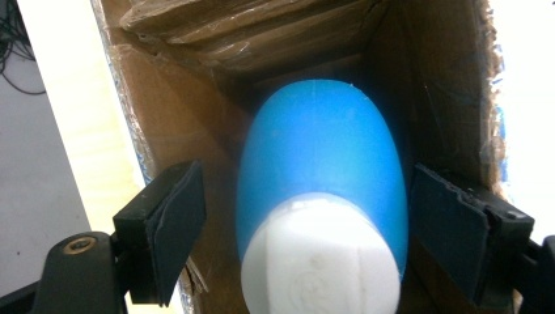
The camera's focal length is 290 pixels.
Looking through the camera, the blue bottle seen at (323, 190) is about 6.3 centimeters away.
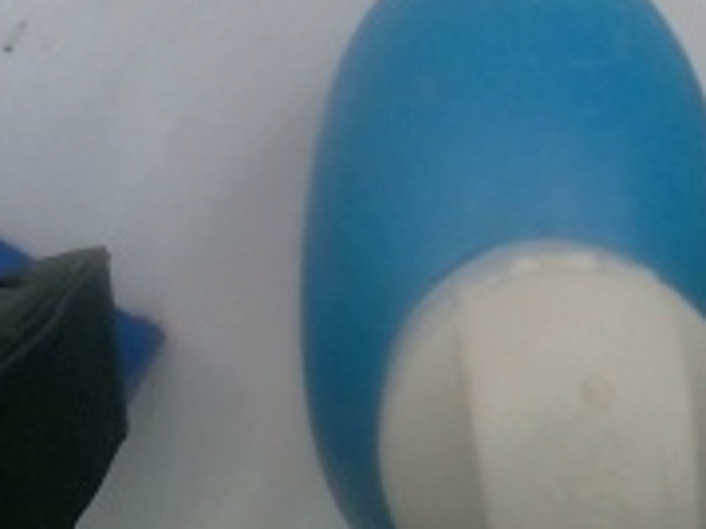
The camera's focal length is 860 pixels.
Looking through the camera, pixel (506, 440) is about 6.7 centimeters away.
